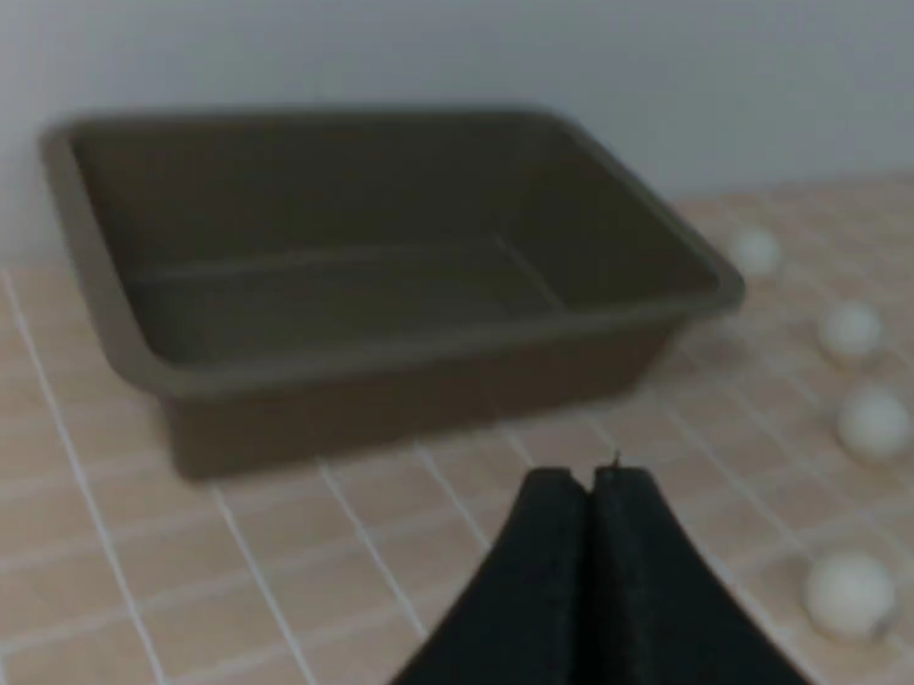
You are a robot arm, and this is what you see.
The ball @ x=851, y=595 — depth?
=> 49.8 centimeters.
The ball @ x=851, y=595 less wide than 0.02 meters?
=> No.
